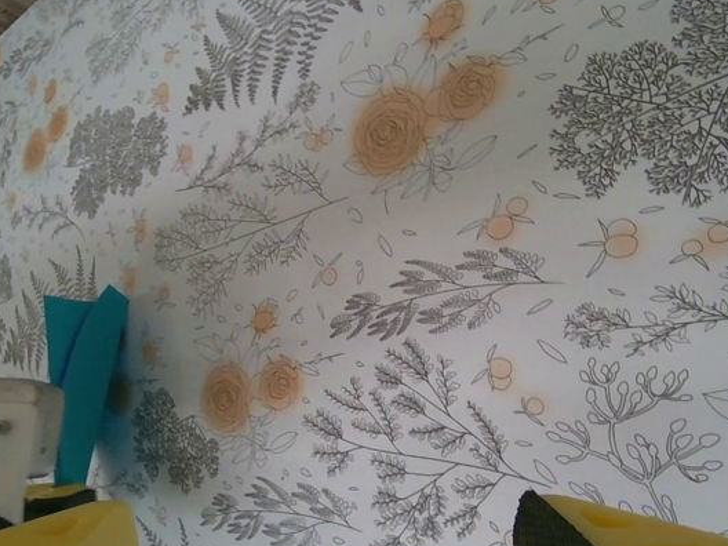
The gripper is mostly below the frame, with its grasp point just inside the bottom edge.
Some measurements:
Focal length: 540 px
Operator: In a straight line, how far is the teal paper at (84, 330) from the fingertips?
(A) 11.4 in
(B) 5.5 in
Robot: (A)
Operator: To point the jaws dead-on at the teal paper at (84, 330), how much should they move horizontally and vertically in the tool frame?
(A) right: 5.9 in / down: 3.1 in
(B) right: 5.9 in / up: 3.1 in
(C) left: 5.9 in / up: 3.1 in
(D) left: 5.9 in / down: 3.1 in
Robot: (D)
